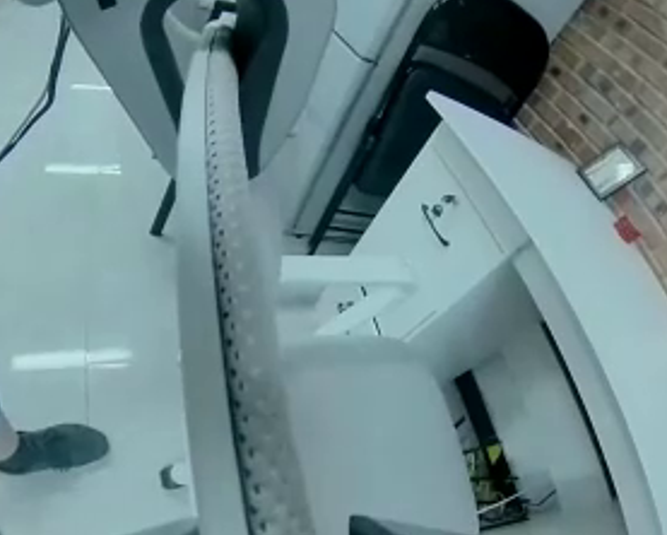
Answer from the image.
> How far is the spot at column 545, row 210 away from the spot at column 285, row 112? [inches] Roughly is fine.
23
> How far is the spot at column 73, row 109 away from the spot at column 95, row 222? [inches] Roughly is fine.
29
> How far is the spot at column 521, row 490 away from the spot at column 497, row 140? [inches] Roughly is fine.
38
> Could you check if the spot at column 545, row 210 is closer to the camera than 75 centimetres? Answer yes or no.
Yes
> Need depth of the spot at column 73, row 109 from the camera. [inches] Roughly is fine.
52
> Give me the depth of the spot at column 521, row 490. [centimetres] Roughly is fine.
93
